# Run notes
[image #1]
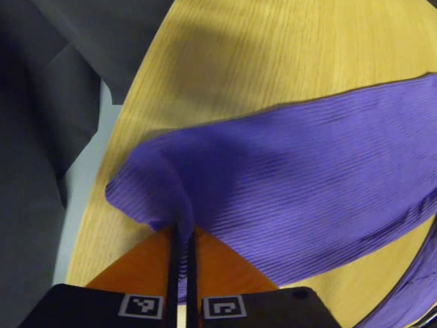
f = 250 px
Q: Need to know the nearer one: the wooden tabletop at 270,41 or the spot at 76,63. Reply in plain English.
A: Out of the wooden tabletop at 270,41 and the spot at 76,63, closest to the camera is the wooden tabletop at 270,41.
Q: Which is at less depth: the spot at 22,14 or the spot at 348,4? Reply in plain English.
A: Checking the spot at 22,14 against the spot at 348,4, the one with less depth is the spot at 348,4.
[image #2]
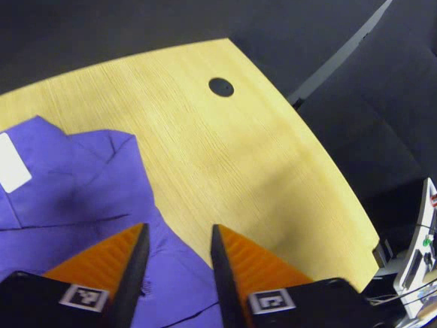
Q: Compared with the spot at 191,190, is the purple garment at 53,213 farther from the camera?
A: No
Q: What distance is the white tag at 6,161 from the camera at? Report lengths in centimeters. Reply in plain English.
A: The z-distance from the camera to the white tag at 6,161 is 25.6cm.
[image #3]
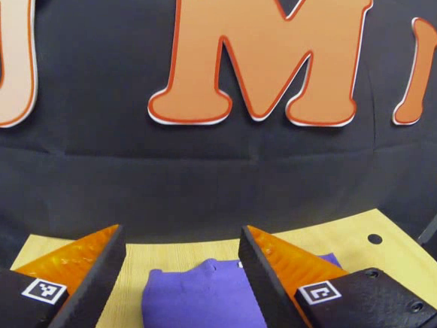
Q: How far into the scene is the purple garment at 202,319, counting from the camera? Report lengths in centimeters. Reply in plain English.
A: From the viewpoint of this photo, the purple garment at 202,319 is 39.4cm away.
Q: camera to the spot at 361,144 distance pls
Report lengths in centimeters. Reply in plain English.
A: The range from the camera to the spot at 361,144 is 46.5cm.
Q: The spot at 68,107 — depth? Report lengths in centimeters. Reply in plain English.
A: The depth at the spot at 68,107 is 28.0cm.
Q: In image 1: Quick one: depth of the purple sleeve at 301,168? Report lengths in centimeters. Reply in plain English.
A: The depth of the purple sleeve at 301,168 is 15.8cm.
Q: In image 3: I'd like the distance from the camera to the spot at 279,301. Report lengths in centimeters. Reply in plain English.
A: Relative to the camera, the spot at 279,301 sits at a depth of 8.1cm.
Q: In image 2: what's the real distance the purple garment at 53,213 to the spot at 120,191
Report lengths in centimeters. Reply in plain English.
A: The distance of the purple garment at 53,213 from the spot at 120,191 is about 10.2cm.
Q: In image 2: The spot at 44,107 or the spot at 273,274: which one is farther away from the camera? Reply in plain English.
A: Of the spot at 44,107 and the spot at 273,274, the one sitting further away is the spot at 44,107.
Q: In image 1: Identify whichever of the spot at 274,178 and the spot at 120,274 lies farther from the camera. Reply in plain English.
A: Looking at the spot at 274,178 and the spot at 120,274, the one further back is the spot at 274,178.
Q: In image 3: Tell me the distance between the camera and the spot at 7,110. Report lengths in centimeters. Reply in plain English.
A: The depth of the spot at 7,110 is 25.0cm.
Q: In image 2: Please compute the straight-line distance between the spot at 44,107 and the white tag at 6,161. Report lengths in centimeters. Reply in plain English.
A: Taking depth into account, the spot at 44,107 and the white tag at 6,161 are 12.3cm apart.
